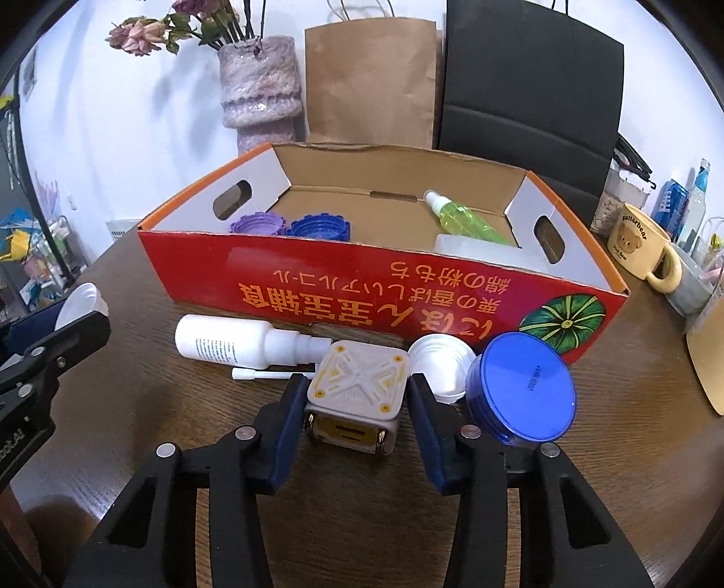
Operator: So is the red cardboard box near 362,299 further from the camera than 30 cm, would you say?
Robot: no
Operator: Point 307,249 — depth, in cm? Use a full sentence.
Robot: Point 307,249 has a depth from the camera of 12.9 cm.
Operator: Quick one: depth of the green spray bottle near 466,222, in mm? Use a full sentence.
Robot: In camera coordinates, the green spray bottle near 466,222 has a depth of 229 mm.
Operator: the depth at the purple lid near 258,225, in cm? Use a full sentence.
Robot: In this image, the depth of the purple lid near 258,225 is roughly 23.5 cm.
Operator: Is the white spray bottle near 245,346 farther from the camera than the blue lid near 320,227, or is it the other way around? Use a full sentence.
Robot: Of the white spray bottle near 245,346 and the blue lid near 320,227, the one with the larger depth is the blue lid.
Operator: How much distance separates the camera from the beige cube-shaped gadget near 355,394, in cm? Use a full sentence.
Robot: The beige cube-shaped gadget near 355,394 lies at roughly 10.9 cm from the camera.
